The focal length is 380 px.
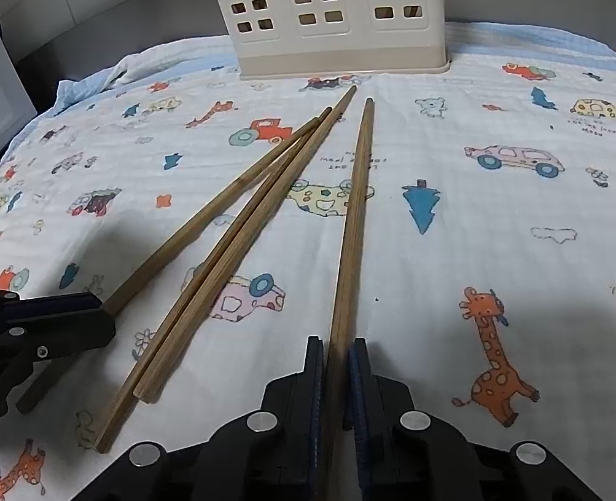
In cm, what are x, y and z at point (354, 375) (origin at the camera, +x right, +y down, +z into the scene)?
(1.3, 3.5, 10.1)

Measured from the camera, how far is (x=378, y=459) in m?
0.069

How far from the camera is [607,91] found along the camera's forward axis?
21.4cm

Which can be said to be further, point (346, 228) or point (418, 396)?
point (346, 228)

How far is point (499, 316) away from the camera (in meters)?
0.125

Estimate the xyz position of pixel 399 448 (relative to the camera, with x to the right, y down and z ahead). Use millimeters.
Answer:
(19, 43, 72)

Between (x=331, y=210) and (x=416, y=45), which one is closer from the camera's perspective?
(x=331, y=210)

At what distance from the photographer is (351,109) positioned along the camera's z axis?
0.243 m

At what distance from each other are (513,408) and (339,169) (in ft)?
0.477

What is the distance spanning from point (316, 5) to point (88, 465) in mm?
322

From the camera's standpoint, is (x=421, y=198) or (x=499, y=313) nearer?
(x=499, y=313)

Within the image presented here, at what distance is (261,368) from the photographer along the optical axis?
0.435 feet

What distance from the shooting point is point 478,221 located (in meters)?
0.156

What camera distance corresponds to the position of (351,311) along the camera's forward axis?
0.457 feet

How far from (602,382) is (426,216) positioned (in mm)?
104

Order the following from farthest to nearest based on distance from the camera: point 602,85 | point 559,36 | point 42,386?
point 559,36 > point 602,85 > point 42,386

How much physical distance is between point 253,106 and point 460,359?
0.244 metres

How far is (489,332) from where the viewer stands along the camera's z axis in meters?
0.122

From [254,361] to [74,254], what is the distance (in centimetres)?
15.2

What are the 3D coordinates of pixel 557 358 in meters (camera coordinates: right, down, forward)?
(0.087, 0.038, 0.107)

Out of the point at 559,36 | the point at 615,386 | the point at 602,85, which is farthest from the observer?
the point at 559,36

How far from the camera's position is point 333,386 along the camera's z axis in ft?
0.392

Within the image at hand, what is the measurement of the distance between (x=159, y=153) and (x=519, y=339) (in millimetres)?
261
